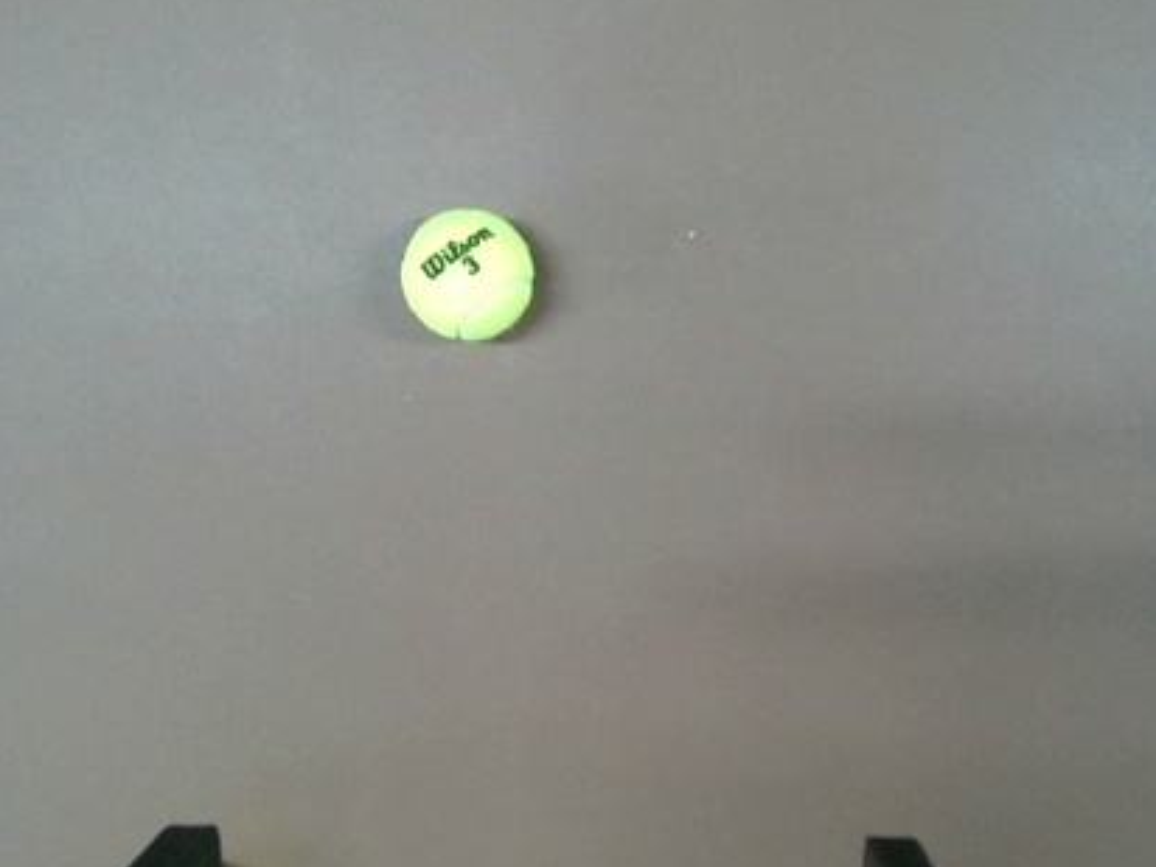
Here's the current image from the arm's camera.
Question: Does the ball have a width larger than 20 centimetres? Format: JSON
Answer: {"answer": false}

